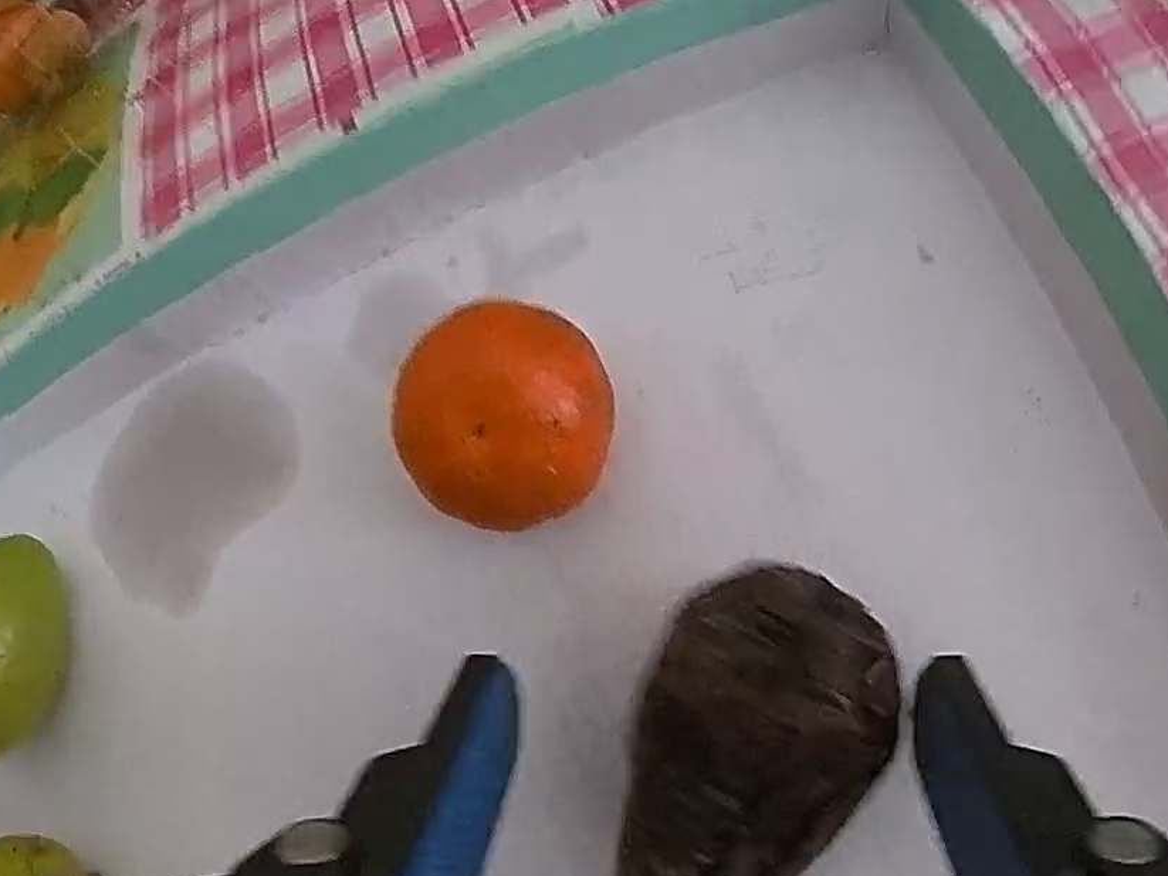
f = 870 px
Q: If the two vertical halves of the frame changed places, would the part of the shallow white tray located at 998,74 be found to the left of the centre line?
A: yes
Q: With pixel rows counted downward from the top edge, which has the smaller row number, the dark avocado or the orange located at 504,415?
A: the orange
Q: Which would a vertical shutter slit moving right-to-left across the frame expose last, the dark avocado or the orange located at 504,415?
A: the orange
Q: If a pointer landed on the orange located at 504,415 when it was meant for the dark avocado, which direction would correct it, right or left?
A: right
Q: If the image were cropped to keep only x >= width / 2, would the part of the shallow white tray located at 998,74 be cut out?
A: no
